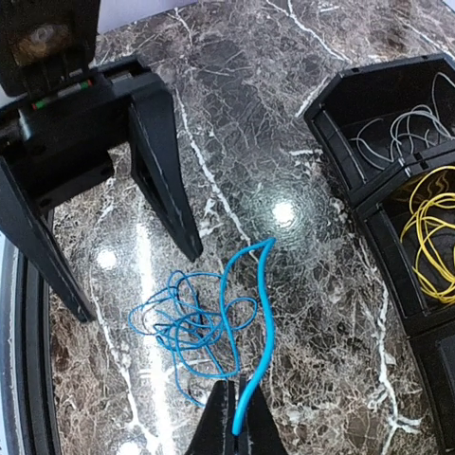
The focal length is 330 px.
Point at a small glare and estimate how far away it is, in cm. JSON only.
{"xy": [282, 209], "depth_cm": 32.0}
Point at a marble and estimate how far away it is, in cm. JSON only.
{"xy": [245, 65], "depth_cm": 41.6}
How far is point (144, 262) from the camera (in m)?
0.323
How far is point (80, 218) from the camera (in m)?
0.360
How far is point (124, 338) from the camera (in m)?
0.294
